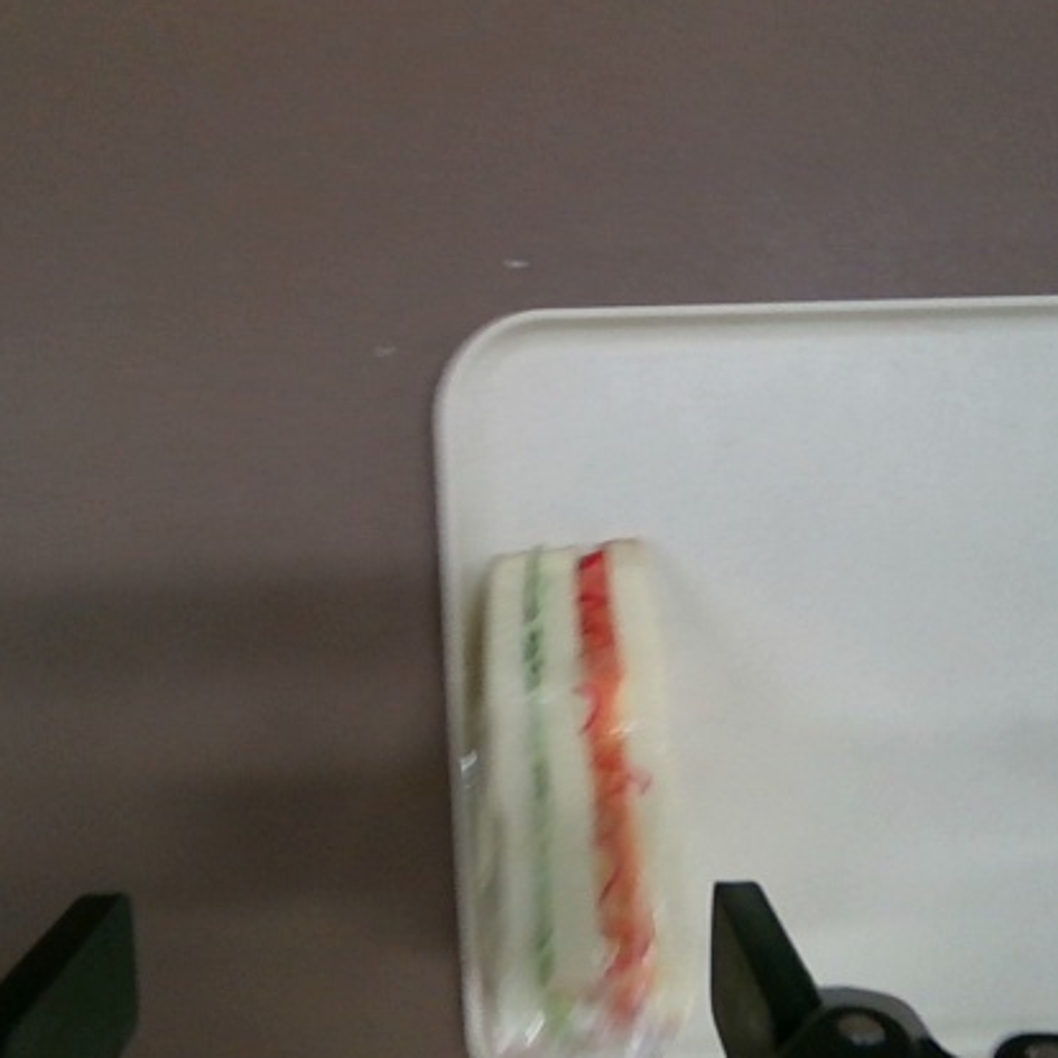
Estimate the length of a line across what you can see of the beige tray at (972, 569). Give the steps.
Real size ≈ 23.9 cm
Edge pixels: (908, 304), (908, 1003)
Apparent size = 1003 − 304 = 699 px
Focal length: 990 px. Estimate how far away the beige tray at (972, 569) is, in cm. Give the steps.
Depth = focal length × real size ÷ apparent size = 990 × 23.9 ÷ 699 = 33.8 cm
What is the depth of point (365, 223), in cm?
31.9
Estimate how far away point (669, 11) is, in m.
0.318
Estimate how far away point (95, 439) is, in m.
0.320
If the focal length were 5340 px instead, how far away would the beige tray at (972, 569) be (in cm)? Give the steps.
Depth = focal length × real size ÷ apparent size = 5340 × 23.9 ÷ 699 = 182.6 cm
